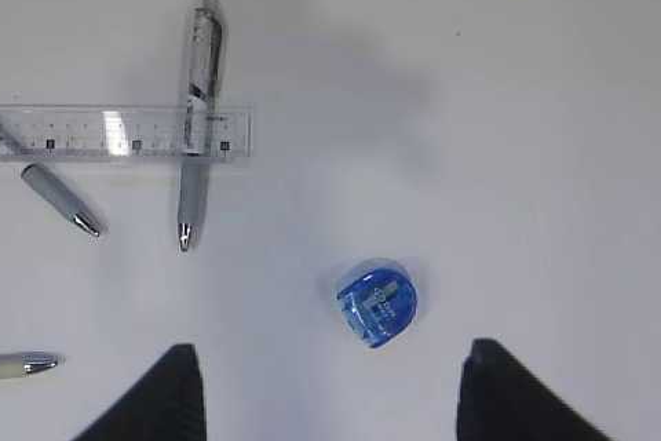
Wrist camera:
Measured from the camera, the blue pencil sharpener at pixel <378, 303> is 14.2 inches away.
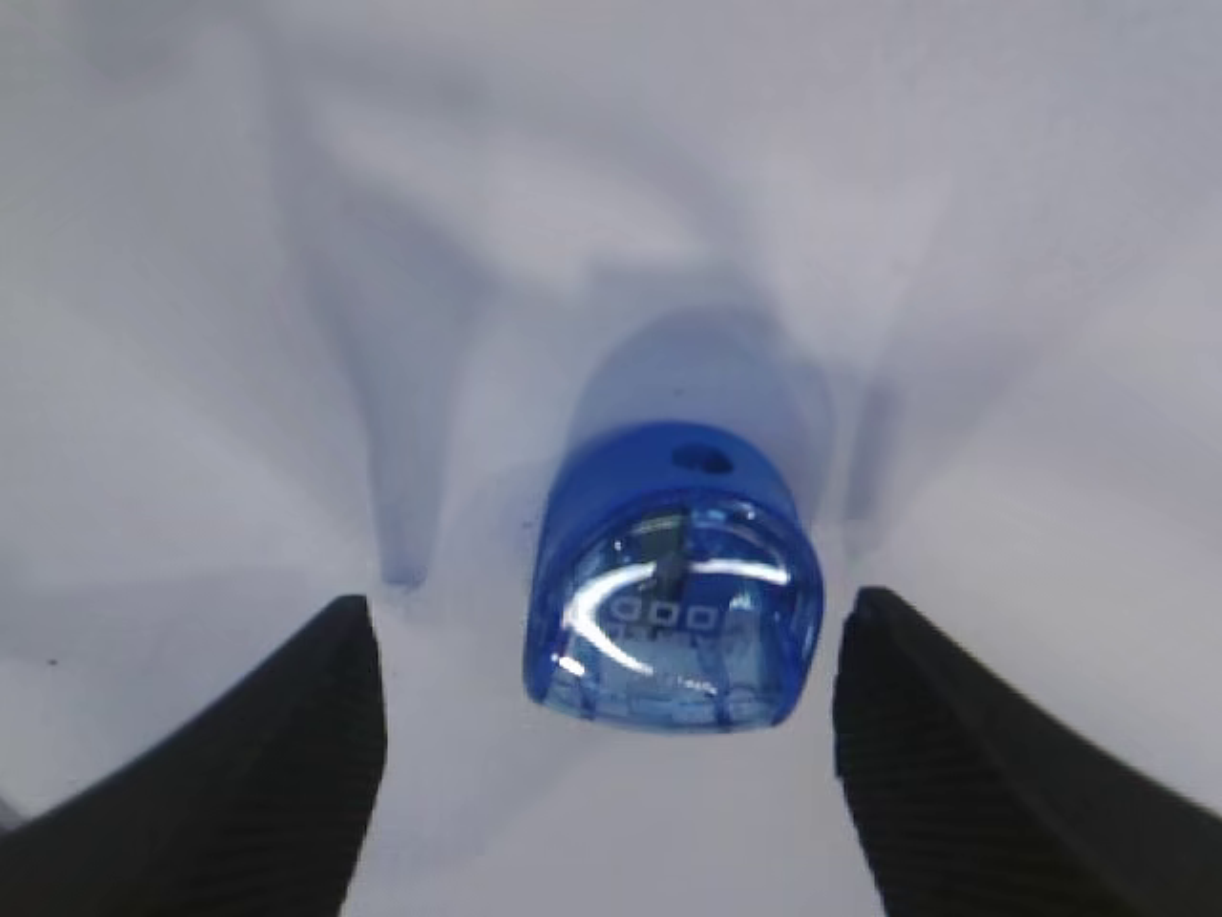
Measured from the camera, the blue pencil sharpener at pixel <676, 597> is 4.5 inches away.
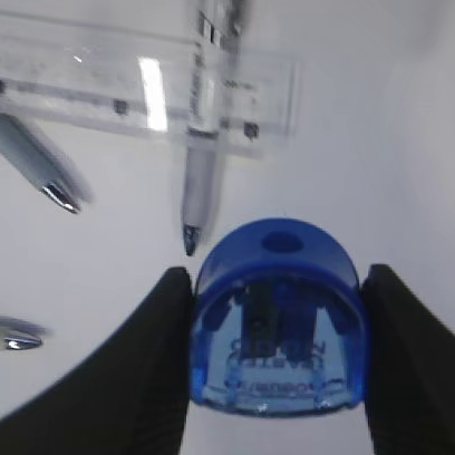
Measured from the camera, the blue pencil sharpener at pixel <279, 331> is 4.1 inches away.
